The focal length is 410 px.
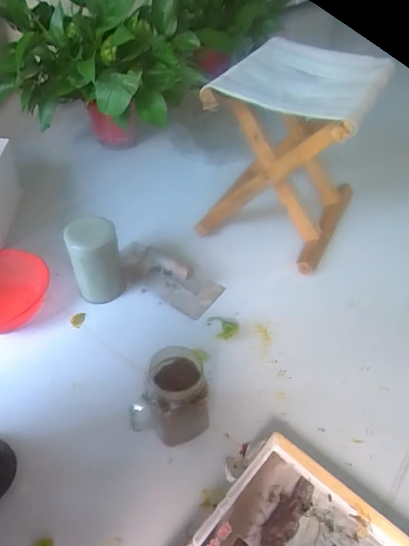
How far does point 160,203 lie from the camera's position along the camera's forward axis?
1.15 metres

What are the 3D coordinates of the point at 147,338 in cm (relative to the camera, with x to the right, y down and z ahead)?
(-9.5, 10.9, 68.0)

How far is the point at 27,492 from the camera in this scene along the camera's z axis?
0.52 metres

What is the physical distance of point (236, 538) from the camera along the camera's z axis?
1.589 ft

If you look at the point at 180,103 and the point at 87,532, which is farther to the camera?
the point at 180,103

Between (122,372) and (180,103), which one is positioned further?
(180,103)

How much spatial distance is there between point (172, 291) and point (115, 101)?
45.6 centimetres

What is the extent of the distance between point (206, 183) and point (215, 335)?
0.60m

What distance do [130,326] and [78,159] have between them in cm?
64.5

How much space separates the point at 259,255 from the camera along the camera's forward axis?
0.85m

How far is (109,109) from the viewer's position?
2.999 feet

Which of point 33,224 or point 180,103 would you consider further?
point 180,103

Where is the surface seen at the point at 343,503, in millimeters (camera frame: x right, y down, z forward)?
(174, 289, 511)

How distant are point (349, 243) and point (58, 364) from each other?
2.024 feet

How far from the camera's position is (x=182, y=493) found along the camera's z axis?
20.66 inches

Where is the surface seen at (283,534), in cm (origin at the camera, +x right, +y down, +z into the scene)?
(9.5, 31.3, 48.9)

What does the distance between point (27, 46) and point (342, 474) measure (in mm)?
958

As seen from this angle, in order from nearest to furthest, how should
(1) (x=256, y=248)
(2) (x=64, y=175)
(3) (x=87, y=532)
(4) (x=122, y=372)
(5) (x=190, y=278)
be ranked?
1. (3) (x=87, y=532)
2. (4) (x=122, y=372)
3. (5) (x=190, y=278)
4. (1) (x=256, y=248)
5. (2) (x=64, y=175)

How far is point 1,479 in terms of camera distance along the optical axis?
518mm

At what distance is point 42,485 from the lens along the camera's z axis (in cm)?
52.7

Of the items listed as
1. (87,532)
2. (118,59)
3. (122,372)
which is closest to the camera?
(87,532)

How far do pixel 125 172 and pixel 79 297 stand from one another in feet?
1.76

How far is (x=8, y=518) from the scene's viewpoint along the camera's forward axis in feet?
1.64
